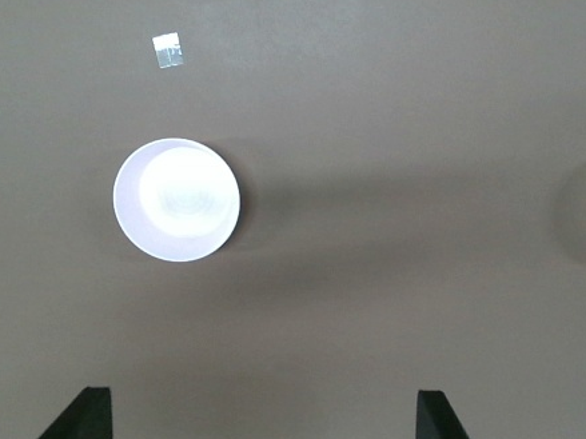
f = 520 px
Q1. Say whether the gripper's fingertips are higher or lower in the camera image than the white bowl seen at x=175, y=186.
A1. lower

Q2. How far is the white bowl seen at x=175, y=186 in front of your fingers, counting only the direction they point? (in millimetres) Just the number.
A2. 364

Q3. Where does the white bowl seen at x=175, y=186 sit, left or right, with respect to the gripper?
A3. left

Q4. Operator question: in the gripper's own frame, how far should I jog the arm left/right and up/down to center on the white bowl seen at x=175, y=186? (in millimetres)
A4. left: 115, up: 49

